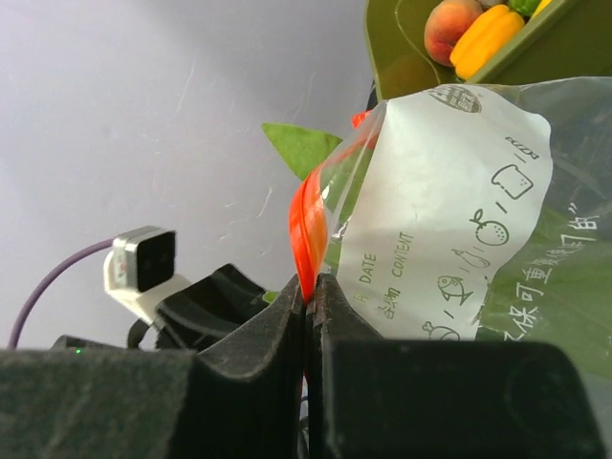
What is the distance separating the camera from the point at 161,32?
0.67m

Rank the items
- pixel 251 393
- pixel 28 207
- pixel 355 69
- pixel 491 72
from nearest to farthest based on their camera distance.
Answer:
1. pixel 251 393
2. pixel 491 72
3. pixel 28 207
4. pixel 355 69

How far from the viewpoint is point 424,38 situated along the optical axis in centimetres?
52.7

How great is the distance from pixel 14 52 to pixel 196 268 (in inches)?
16.11

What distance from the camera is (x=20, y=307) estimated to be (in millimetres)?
652

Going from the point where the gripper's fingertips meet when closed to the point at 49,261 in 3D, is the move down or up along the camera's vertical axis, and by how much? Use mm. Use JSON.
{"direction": "down", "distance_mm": 31}

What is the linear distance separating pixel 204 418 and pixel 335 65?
32.49 inches

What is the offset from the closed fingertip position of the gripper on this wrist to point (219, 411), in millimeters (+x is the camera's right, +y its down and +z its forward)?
(-12, 3, -100)

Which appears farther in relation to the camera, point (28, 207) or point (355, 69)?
point (355, 69)

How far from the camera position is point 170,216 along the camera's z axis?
0.72 m

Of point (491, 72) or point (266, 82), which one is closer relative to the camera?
point (491, 72)

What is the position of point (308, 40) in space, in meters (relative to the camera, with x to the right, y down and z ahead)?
(0.005, -0.350, 0.769)

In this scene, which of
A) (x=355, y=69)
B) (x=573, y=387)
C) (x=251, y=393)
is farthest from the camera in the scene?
(x=355, y=69)

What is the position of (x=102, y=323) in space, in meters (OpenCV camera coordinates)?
(-0.332, 0.155, 0.697)

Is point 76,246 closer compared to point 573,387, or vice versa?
point 573,387

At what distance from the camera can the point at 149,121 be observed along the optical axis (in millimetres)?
686

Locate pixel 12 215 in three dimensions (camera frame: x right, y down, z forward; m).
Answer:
(-0.430, -0.020, 0.633)

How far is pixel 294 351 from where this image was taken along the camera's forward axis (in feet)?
0.33

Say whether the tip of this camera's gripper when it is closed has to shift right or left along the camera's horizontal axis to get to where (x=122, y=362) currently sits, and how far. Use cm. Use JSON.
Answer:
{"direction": "left", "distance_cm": 1.6}

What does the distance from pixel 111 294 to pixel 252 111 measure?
50.5 cm

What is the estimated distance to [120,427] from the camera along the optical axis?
0.03 m

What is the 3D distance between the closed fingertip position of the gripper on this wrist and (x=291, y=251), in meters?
0.66

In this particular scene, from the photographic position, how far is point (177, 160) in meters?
0.71

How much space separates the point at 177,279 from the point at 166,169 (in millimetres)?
407

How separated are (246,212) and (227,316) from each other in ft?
1.50

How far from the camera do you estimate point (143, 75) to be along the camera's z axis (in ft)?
2.21

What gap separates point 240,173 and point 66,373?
73.6cm
